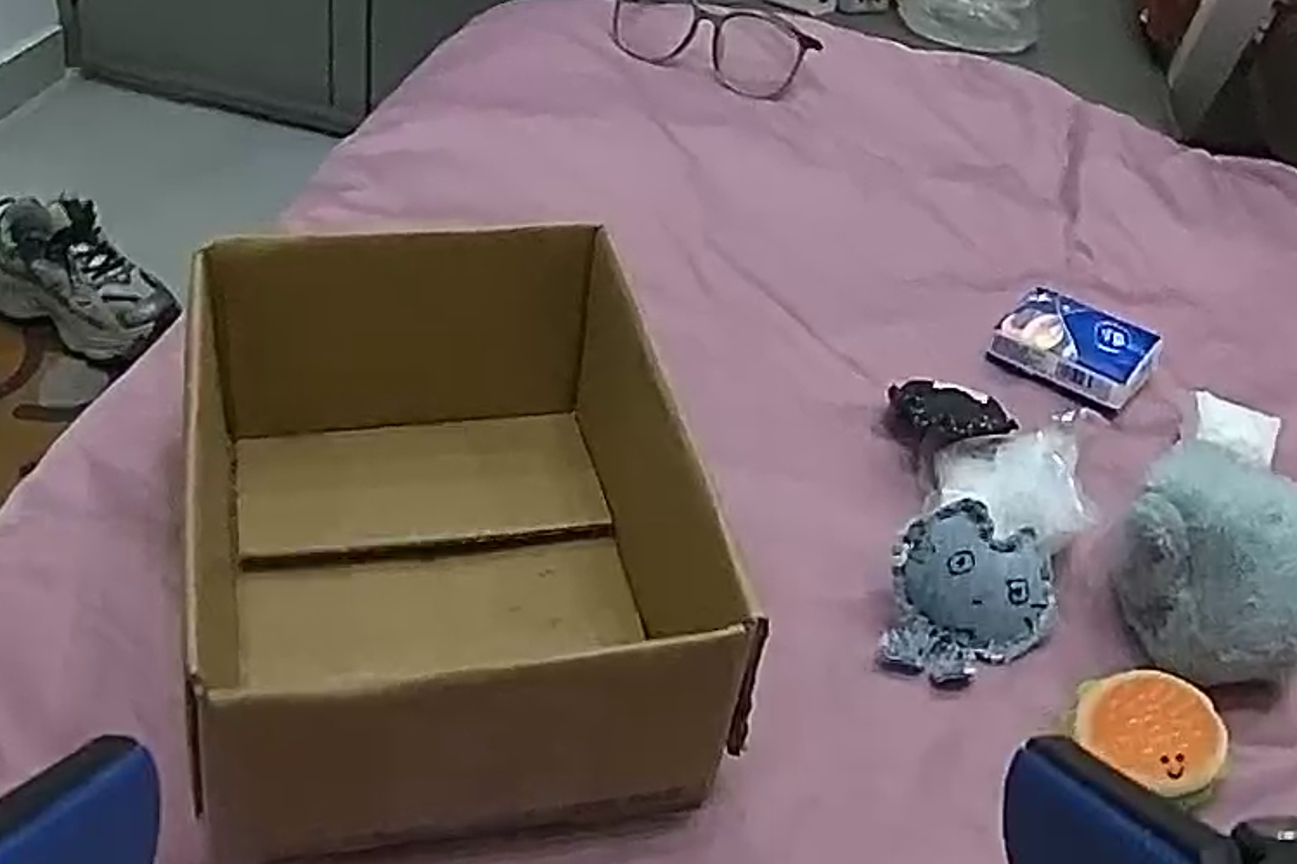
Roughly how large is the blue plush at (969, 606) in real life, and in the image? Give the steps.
True span ≈ 6.8 cm
Edges: (957, 687), (984, 507)
Span in pixels = √((984 − 957)² + (687 − 507)²) = 182 px
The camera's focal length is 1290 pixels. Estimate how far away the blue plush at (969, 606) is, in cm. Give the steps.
Distance = focal length × true span / span in pixels = 1290 × 6.8 / 182 = 48.2 cm
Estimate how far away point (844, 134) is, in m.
0.739
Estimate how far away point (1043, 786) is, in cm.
12.2
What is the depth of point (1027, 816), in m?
0.125
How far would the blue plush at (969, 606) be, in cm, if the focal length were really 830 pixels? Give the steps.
Distance = focal length × true span / span in pixels = 830 × 6.8 / 182 = 31.0 cm
